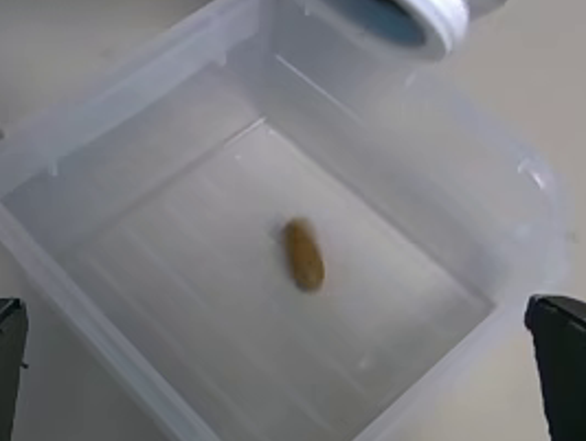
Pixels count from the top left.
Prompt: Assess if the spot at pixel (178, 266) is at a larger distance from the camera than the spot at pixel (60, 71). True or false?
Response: false

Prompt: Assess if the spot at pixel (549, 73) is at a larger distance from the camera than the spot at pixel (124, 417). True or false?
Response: true

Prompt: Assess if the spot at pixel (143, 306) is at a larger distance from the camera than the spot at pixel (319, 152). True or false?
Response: false

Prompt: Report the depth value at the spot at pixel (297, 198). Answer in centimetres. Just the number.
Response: 24.2

